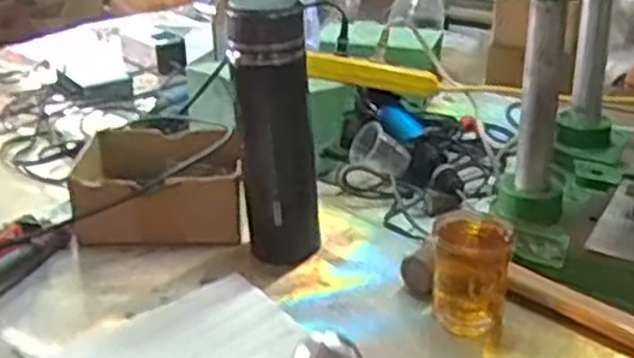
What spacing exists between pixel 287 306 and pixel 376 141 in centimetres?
26.2

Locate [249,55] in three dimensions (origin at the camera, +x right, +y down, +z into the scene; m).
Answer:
(-0.054, -0.098, 0.652)

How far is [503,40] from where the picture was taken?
1.11 m

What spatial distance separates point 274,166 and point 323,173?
0.677 feet

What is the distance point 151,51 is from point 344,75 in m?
0.45

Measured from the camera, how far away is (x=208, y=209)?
743 millimetres

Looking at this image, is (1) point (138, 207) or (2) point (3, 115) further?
(2) point (3, 115)

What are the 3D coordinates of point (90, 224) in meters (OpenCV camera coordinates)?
(-0.205, 0.041, 0.745)

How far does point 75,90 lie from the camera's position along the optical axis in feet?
3.68

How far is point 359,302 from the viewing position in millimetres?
675

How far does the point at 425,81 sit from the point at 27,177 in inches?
17.87

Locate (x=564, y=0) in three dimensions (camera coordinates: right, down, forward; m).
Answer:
(0.201, -0.145, 0.665)

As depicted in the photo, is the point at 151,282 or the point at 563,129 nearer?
the point at 151,282

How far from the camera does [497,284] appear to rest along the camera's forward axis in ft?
2.02

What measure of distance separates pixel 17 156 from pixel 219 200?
333 millimetres

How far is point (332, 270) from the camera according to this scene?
714mm

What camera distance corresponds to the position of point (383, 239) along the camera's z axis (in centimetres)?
77.3

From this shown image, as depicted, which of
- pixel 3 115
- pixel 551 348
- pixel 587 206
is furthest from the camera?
pixel 3 115

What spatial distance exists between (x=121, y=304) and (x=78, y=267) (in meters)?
0.07

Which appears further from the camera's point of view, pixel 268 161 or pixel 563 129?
pixel 563 129

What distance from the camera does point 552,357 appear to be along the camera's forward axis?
609 millimetres

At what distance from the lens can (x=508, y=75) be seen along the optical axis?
45.25 inches

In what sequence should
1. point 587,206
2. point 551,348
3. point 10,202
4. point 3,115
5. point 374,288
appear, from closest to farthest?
point 551,348, point 374,288, point 587,206, point 10,202, point 3,115
